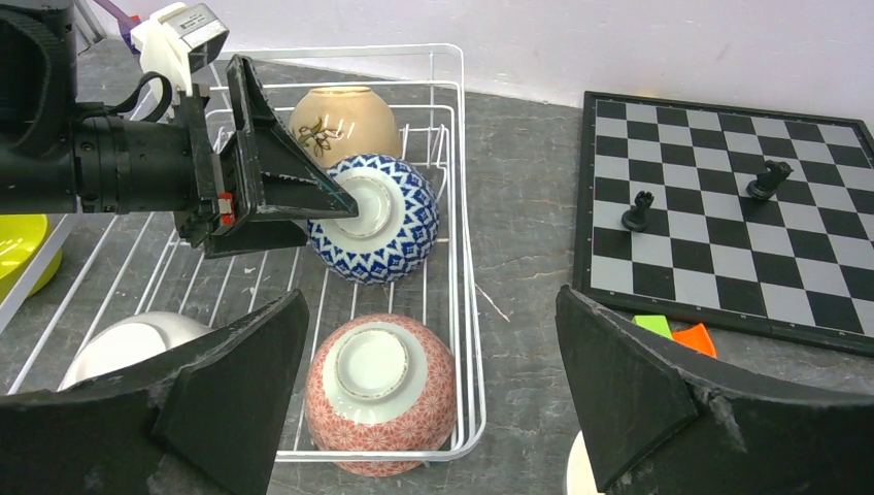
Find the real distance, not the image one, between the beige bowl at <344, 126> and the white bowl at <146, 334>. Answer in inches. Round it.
~9 in.
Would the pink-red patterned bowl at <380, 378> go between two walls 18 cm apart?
Yes.
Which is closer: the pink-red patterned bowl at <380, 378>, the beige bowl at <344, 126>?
The pink-red patterned bowl.
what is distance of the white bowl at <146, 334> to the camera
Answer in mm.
~304 mm.
